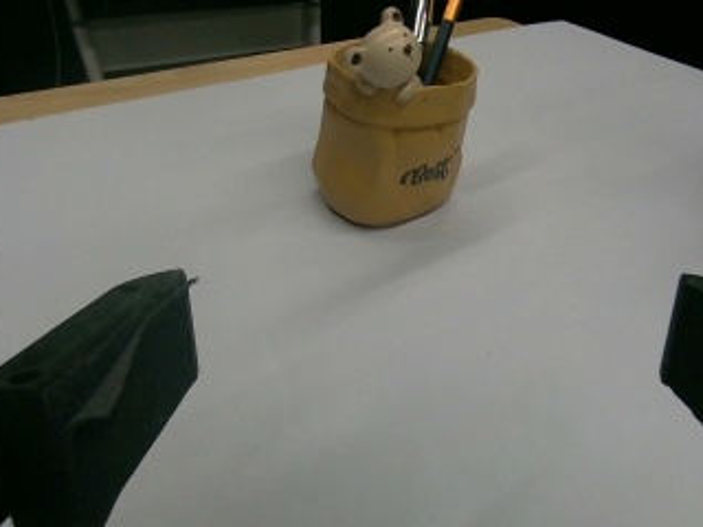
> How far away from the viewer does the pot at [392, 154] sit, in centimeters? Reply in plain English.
That's 23.1 cm.
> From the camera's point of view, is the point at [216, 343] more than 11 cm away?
yes
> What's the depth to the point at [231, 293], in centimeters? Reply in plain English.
Looks like 22.2 cm.
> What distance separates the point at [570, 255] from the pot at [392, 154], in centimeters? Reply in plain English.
It comes to 11.2 cm.
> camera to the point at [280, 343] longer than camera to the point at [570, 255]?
no
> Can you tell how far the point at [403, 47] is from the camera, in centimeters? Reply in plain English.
The depth is 19.5 cm.
